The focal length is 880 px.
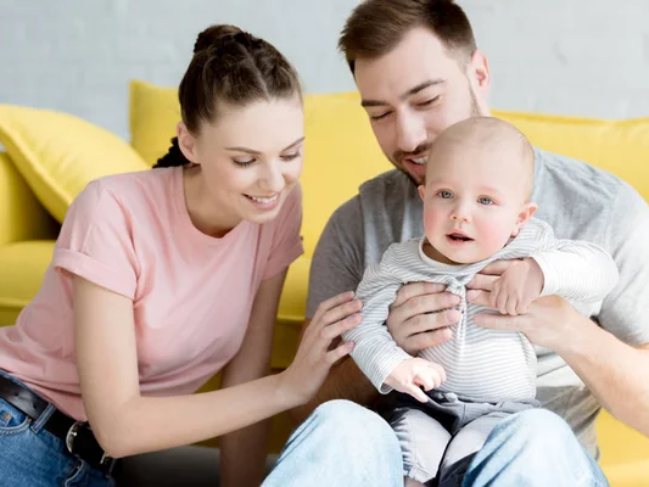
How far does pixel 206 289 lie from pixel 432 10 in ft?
2.26

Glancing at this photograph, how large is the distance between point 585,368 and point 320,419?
0.45 meters

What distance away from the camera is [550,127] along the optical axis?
8.20ft

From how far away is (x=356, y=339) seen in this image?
1436mm

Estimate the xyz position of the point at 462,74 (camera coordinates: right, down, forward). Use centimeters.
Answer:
(26, -32, 168)

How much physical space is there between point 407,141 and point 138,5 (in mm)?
2484

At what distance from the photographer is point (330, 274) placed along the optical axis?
1744 millimetres

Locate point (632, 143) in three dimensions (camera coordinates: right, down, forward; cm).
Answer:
(83, -27, 239)

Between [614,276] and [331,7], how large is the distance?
245cm

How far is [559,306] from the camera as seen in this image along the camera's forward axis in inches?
54.5

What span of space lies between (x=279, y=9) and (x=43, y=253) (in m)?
1.75

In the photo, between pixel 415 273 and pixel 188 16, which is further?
pixel 188 16

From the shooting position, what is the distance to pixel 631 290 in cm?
149

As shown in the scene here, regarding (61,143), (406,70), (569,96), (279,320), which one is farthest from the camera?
(569,96)

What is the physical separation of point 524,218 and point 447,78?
360 millimetres

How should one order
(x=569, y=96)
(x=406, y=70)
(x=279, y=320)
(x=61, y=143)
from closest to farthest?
(x=406, y=70), (x=279, y=320), (x=61, y=143), (x=569, y=96)

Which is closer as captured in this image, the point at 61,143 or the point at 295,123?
the point at 295,123

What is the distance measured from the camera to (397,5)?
1682 millimetres

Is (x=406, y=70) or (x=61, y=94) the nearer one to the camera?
(x=406, y=70)

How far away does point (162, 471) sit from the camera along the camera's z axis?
7.88 ft

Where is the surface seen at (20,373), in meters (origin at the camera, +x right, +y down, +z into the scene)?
(-0.57, 0.24, 1.66)

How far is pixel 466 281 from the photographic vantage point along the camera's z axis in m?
1.39

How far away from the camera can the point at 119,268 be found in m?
1.55
